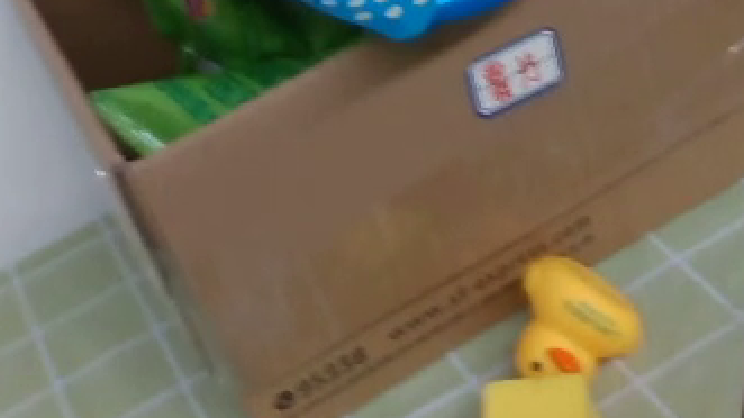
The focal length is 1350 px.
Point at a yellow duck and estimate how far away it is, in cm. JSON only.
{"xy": [585, 324], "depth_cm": 48.5}
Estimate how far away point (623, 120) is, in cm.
51.7
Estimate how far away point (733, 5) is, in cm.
51.5
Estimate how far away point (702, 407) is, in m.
0.48
